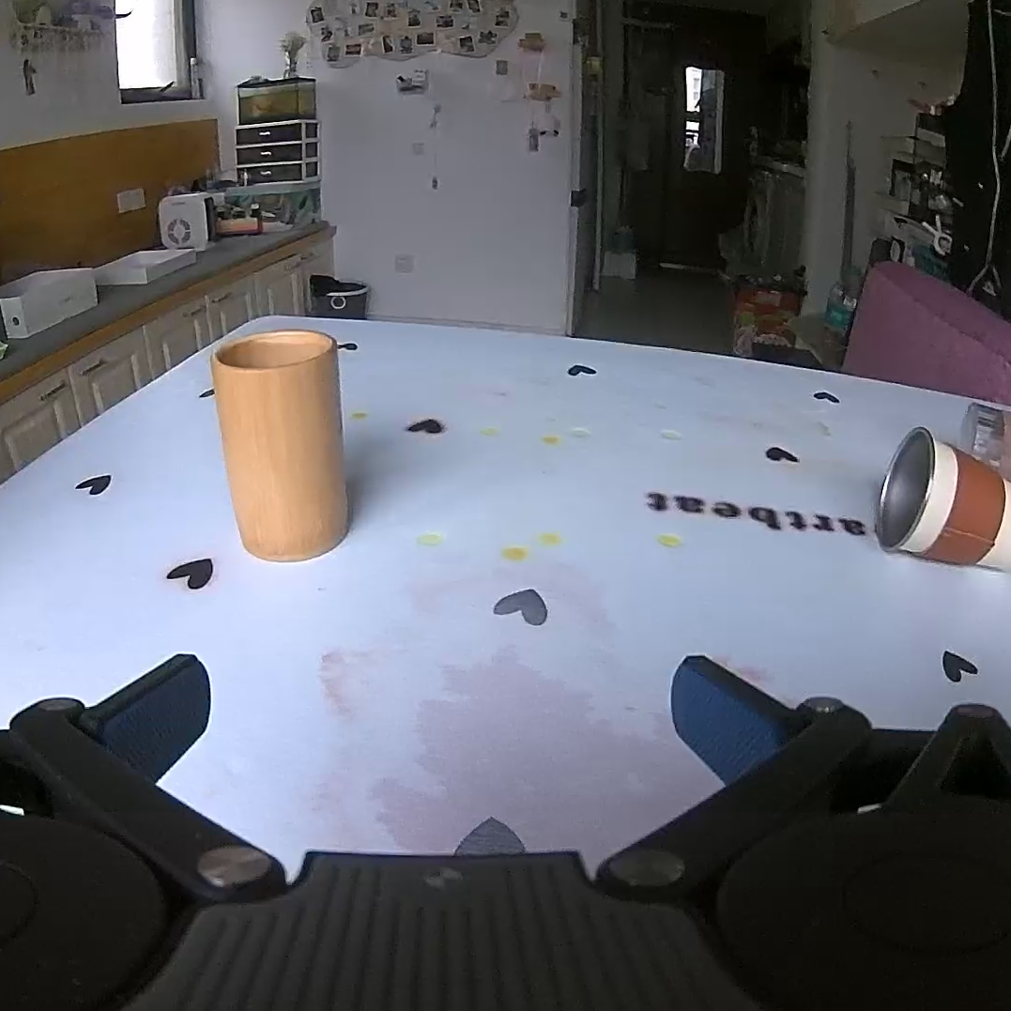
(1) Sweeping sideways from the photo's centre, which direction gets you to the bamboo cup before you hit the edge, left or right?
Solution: left
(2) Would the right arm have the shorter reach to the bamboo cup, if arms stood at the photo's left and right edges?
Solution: no
